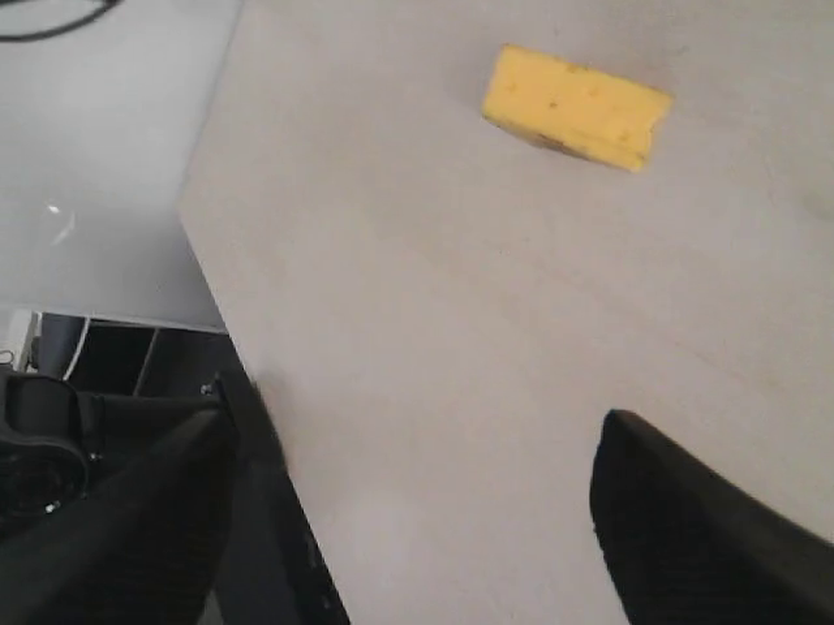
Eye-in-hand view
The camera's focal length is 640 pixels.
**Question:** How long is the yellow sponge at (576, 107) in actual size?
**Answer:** 7.5 centimeters

